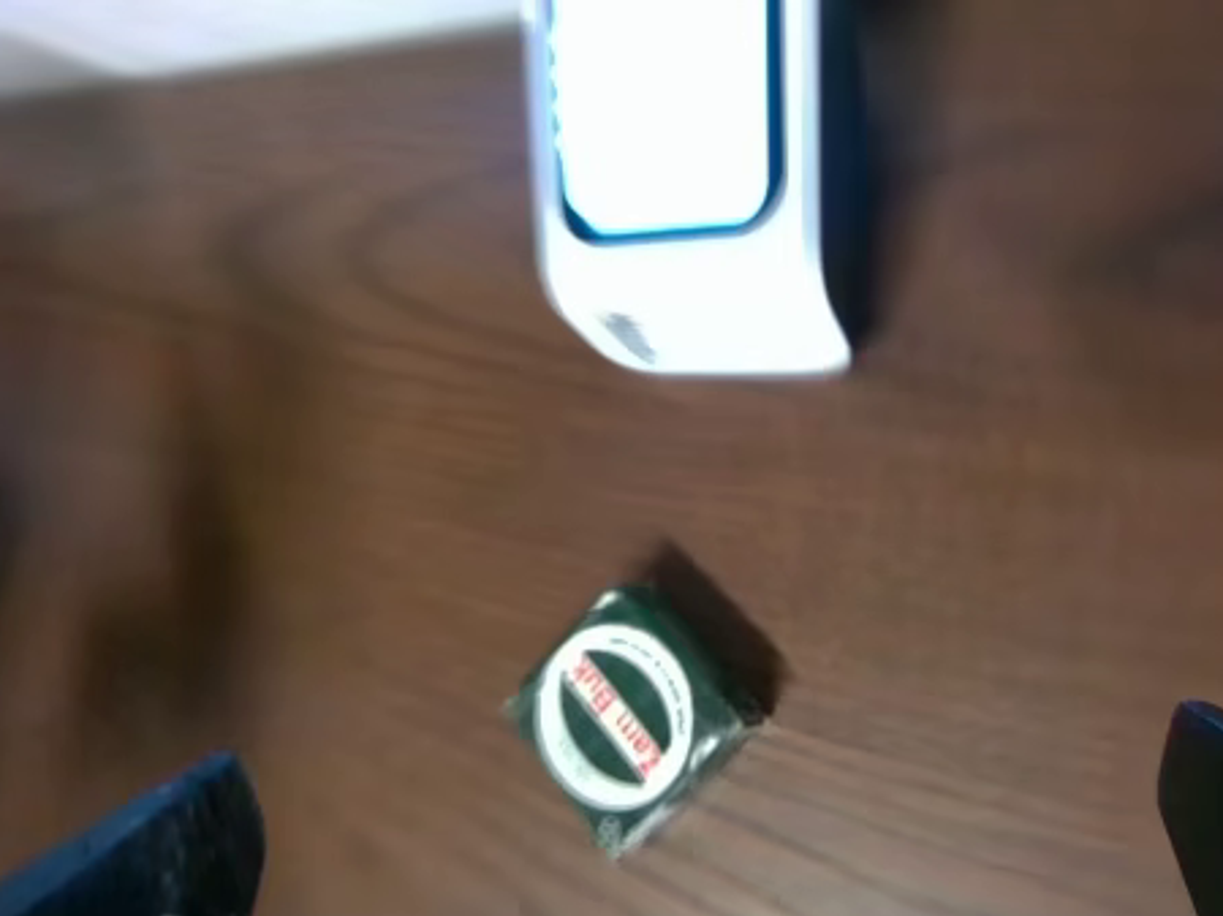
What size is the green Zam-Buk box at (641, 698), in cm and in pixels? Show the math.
Real span ≈ 6.4 cm
Endpoints: (559, 781), (698, 643)
Apparent span = √((698 - 559)² + (781 - 643)²) = 196 px
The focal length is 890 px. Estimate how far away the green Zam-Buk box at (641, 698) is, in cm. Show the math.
Depth = focal length · real span / apparent span = 890 · 6.4 / 196 = 29.1 cm
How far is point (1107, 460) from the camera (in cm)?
25.0
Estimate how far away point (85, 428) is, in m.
0.47
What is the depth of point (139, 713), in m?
0.41
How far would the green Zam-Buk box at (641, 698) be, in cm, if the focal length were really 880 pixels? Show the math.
Depth = focal length · real span / apparent span = 880 · 6.4 / 196 = 28.7 cm
